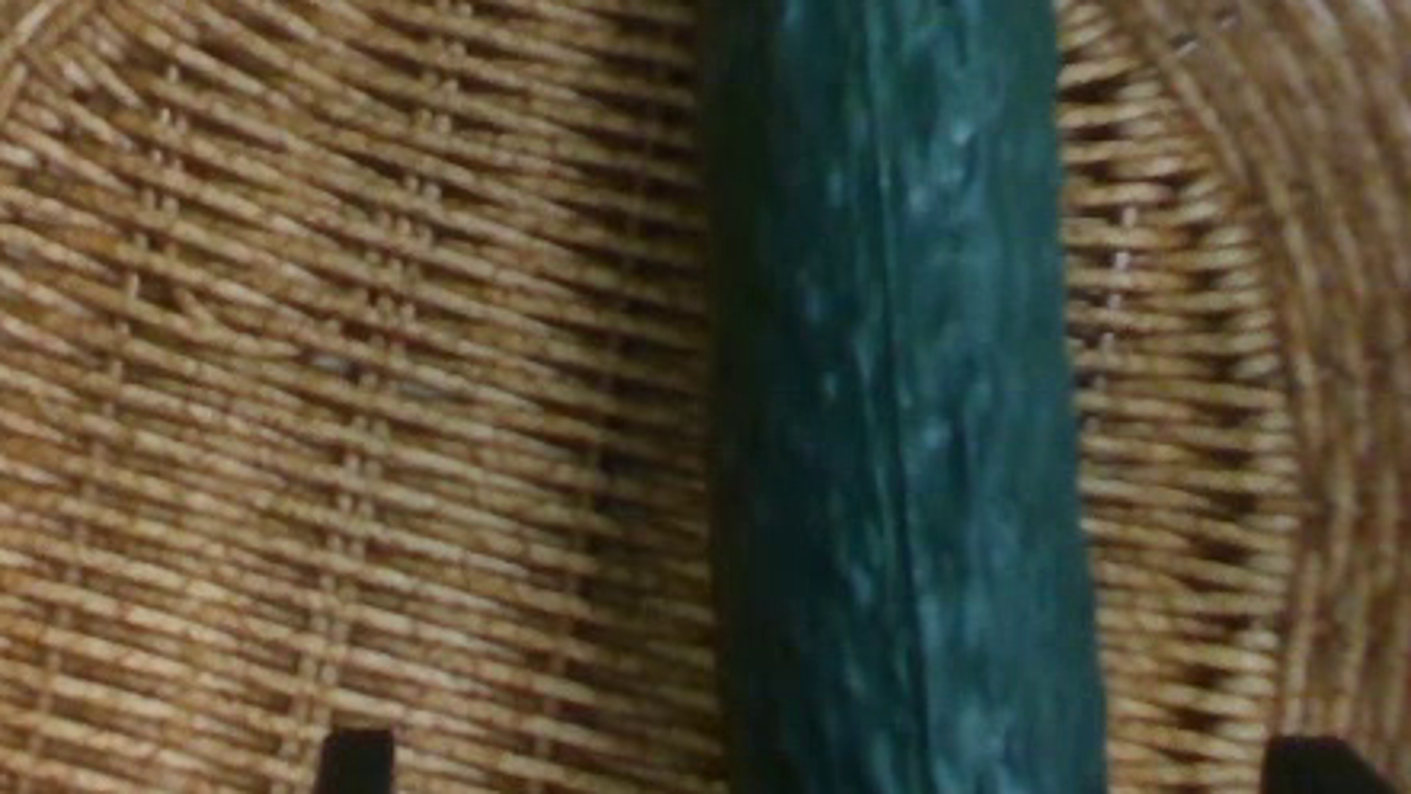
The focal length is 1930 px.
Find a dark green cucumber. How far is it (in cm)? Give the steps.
Pixel: (900, 561)
Opposite edges: (718, 392), (1070, 373)
Size in the image = √((1070 - 718)² + (392 - 373)²) = 353 px
Physical size ≈ 3.7 cm
Distance from the camera = focal length × physical size / size in the image = 1930 × 3.7 / 353 = 20.2 cm
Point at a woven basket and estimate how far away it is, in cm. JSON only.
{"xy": [84, 193], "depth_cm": 24.4}
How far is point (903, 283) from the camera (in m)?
0.199
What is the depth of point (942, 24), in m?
0.203
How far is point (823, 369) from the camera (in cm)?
20.1
